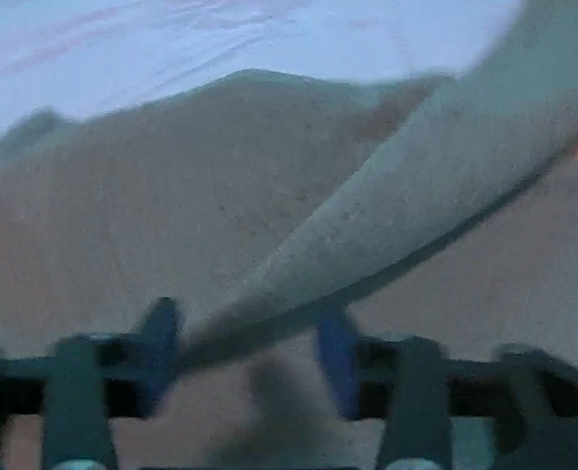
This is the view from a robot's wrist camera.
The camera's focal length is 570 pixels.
Input: camera to the point at 553,71 distance pls
I need it in m. Number only.
Output: 0.275
Input: The point at 573,295 and the point at 355,135: which of them is farther from the lens?
Output: point at 355,135
Input: In this picture, how far from the camera is the point at 94,16 (m)? Number only.
Output: 0.571
Input: how far is the point at 573,295 from the point at 94,16 in real life
I need it in m. Number only.
Output: 0.561
Input: Estimate the true distance between the point at 248,180 and the point at 477,339. I need it in m. Number only.
Output: 0.116
Input: Tell me the distance from the viewpoint to the point at 180,401. I need it in m. Number only.
Output: 0.184
Input: Next, the distance between the point at 355,135 and the point at 553,71. I need it in m. Number only.
Output: 0.126
Input: So how far away from us is the point at 248,180 in this picture (m)? Number only.
Output: 0.242
